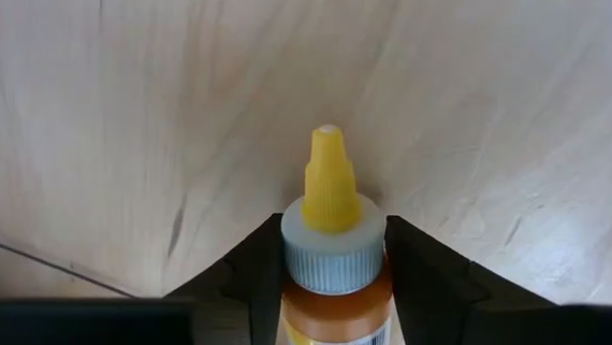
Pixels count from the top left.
<question>In three-dimensional space, how far apart are pixel (242,59) and pixel (160,70) in centimetres?</question>
<answer>2.2 centimetres or so.</answer>
<question>I'd like the distance from the camera to pixel (242,59). Report lengths in centimetres.</question>
<answer>Close to 8.7 centimetres.</answer>
<question>Need depth of pixel (496,240) from the camera. Report lengths in centimetres.</question>
<answer>The camera is 11.8 centimetres from pixel (496,240).</answer>
<question>Which is closer to where the photo was taken from, pixel (315,76) or pixel (219,244)?</question>
<answer>Going with pixel (315,76).</answer>
<question>Estimate the real-world distance between pixel (389,5) and pixel (315,76). Report lengths in centimetres.</question>
<answer>Approximately 2.4 centimetres.</answer>
<question>Depth reading at pixel (283,100) in centimetres?</question>
<answer>About 9.3 centimetres.</answer>
